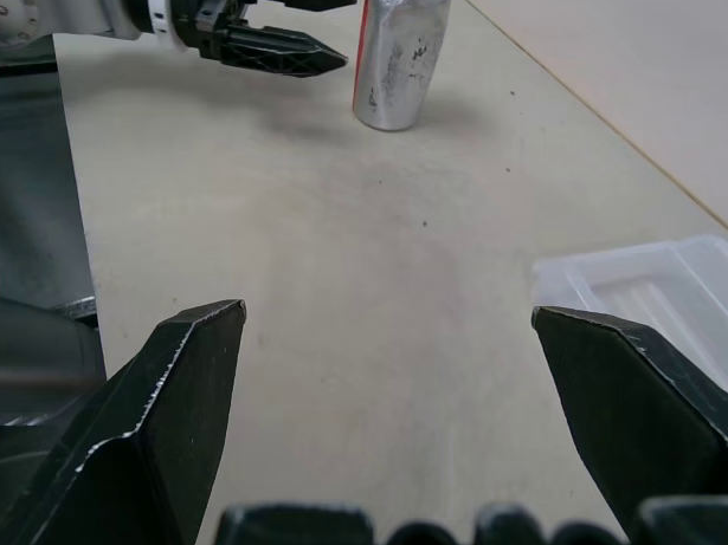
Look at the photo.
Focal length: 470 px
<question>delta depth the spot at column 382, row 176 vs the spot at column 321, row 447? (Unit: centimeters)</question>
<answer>Around 11.8 cm</answer>
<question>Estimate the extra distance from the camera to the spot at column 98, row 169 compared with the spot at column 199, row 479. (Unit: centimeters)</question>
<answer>Around 22.2 cm</answer>
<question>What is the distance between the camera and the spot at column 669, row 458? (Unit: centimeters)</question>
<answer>Around 6.6 cm</answer>
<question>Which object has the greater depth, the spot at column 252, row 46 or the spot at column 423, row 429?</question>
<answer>The spot at column 252, row 46</answer>
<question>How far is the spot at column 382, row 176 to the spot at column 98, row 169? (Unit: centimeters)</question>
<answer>Around 18.7 cm</answer>
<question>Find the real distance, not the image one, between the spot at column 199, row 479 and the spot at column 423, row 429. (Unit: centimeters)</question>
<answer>Around 16.1 cm</answer>
